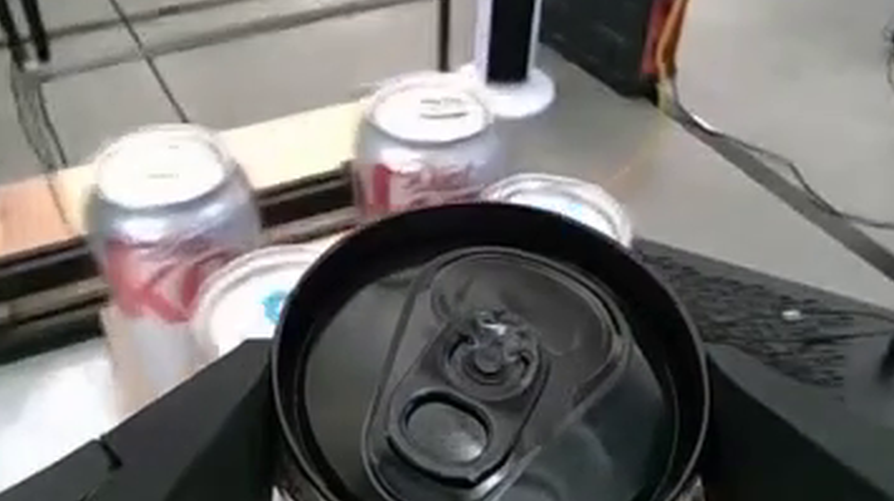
Question: If one person said the silver can @ (175, 217) is left of the white can @ (542, 185) and another said the white can @ (542, 185) is left of the silver can @ (175, 217), which claim would be wrong, the first claim or the second claim?
a. the second claim
b. the first claim
Answer: a.

Question: To push the black-topped can @ (492, 376) away from the silver can @ (175, 217), which side of the black-topped can @ (492, 376) does my hand go on, left or right, from the camera's view?
a. right
b. left
Answer: b.

Question: A laser rangefinder at the camera fires one pulse that strikes both the black-topped can @ (492, 376) and the silver can @ (175, 217). Does the reflection off the black-topped can @ (492, 376) come back earlier?
a. no
b. yes
Answer: b.

